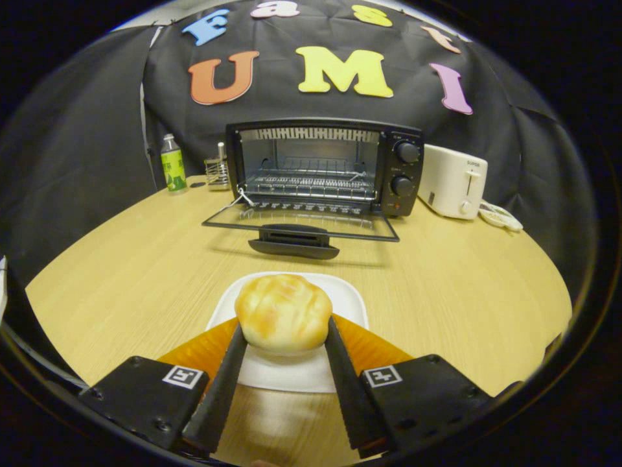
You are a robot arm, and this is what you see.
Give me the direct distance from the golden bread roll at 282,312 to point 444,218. 43.1 centimeters
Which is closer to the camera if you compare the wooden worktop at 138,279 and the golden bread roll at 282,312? The golden bread roll
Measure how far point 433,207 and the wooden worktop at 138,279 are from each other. 57.1 centimeters
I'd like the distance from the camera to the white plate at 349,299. 20.3 centimeters
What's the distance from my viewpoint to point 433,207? 41.0 centimeters
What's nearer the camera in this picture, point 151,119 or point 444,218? Point 444,218
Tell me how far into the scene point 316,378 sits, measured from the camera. 12.2 centimeters
